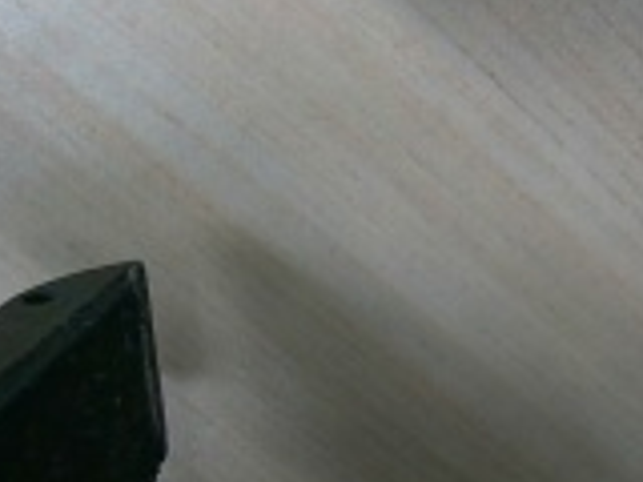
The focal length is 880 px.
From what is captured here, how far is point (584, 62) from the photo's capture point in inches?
3.94

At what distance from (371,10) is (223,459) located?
5.9 centimetres

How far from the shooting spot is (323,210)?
4.18 inches

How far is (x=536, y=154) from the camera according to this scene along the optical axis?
103mm

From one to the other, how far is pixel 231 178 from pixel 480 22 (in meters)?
0.034

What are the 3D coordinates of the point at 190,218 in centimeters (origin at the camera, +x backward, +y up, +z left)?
(-10.7, 0.3, 1.5)

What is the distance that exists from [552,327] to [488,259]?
0.041 ft

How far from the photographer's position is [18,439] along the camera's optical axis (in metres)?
0.071

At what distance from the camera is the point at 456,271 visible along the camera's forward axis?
108mm

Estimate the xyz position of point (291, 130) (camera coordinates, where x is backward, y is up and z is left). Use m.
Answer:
(-0.104, 0.013, 0.003)

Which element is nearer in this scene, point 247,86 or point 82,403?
point 82,403

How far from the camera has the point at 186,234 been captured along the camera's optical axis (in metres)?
0.108

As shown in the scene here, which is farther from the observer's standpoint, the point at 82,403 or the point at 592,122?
the point at 592,122

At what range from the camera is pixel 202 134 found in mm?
105

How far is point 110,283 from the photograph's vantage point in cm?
8.6

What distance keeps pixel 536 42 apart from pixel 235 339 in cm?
5.1

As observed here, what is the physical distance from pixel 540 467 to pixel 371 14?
0.206ft

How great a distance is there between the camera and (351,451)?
0.115 metres

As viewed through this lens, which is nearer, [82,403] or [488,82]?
[82,403]

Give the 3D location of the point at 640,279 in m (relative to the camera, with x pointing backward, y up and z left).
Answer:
(-0.107, -0.005, -0.041)
